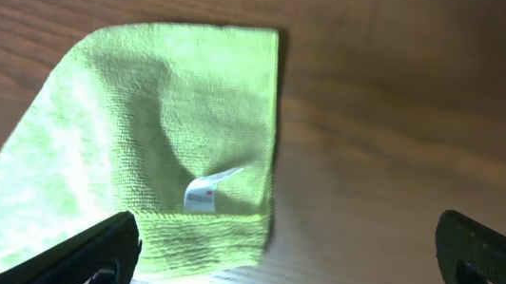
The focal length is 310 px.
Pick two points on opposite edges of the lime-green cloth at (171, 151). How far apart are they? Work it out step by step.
Physical size ~ 20.2 cm
Edge pixels: (5, 144), (272, 156)
Apparent size = sqrt((272 - 5)**2 + (156 - 144)**2) = 267 px
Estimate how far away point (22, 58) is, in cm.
24.2
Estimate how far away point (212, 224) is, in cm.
19.1
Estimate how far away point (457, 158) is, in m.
0.204
